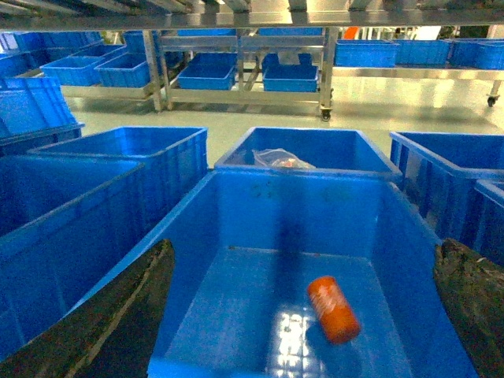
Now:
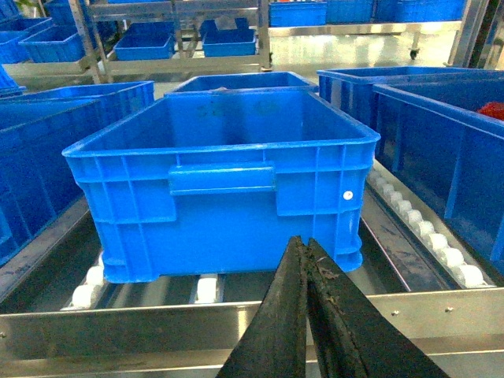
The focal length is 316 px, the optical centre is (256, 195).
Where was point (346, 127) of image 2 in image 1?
hidden
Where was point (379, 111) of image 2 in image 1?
[481, 216]
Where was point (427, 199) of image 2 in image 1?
out of view
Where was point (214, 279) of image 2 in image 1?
out of view
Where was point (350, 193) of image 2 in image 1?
out of view
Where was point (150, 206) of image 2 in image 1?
out of view
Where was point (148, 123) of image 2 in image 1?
[190, 218]
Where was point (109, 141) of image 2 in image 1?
hidden
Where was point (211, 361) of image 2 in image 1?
out of view
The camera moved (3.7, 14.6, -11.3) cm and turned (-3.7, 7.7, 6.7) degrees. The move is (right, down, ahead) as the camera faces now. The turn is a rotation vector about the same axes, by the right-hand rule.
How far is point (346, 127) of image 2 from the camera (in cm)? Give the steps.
In image 1: hidden, so can't triangulate
Depth ≈ 39.8 cm
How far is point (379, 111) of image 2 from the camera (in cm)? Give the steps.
In image 1: (481, 216)
Lens distortion: small
Without the rotation = (481, 216) rotated by (3.7, -7.7, -6.7) degrees = (422, 173)
Shift in y = 173 - 111 = 62 px
Pixels from centre = 173 - 195 = -22 px
Depth = (focal length · move down - pixels from centre · move ahead) / shift = (316 · 14.6 - (-22) · (-11.3)) / 62 = (4613.6 - 248.6) / 62 = 4365 / 62 = 70.4 cm
